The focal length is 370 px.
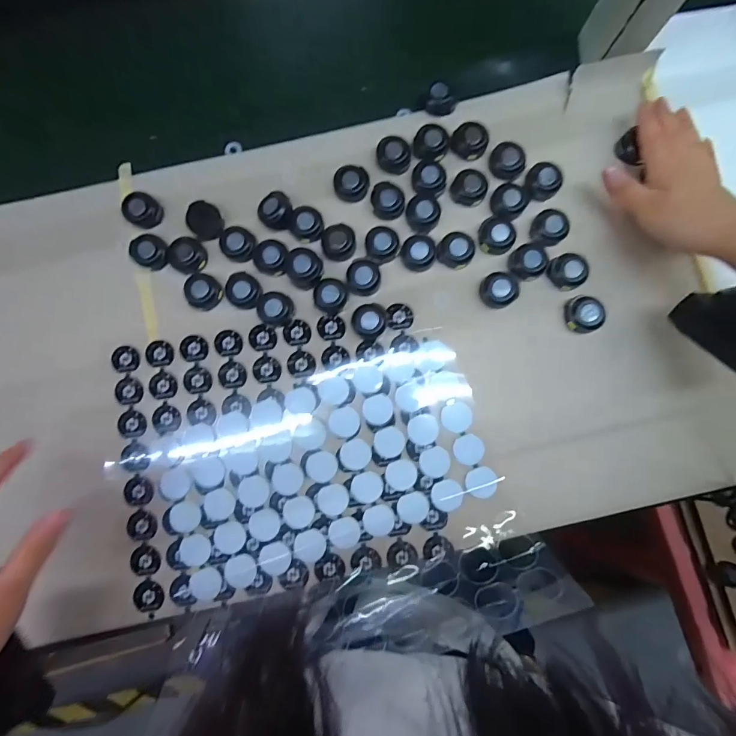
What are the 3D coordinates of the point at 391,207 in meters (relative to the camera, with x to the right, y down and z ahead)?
(0.020, -0.136, 0.316)

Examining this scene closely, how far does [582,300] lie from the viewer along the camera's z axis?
302mm

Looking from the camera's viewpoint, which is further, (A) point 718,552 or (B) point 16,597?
(A) point 718,552

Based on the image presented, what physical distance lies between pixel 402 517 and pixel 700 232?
0.295 metres

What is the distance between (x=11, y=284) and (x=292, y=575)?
1.117 feet

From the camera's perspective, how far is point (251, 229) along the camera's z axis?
31.8 cm

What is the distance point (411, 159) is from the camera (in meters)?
0.325

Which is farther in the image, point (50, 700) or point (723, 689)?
point (723, 689)

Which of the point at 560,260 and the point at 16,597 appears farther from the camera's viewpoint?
the point at 560,260

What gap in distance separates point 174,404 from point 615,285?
38.7cm

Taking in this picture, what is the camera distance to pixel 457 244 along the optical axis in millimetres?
310

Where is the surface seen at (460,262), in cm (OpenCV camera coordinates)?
(7.7, -8.8, 31.1)

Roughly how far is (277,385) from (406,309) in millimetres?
126

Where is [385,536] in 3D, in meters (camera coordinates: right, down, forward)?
(0.014, 0.135, 0.299)

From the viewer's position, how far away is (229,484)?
0.304 m

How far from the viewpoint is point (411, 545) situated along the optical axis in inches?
11.72

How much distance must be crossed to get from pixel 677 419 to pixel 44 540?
463mm

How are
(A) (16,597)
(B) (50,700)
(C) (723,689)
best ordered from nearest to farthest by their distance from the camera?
(A) (16,597) < (B) (50,700) < (C) (723,689)

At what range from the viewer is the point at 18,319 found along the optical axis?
12.37 inches

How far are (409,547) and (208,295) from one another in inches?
10.33

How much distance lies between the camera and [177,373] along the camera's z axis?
1.031ft

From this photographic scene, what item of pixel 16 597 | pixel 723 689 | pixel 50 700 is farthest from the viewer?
pixel 723 689

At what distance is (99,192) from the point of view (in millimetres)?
321
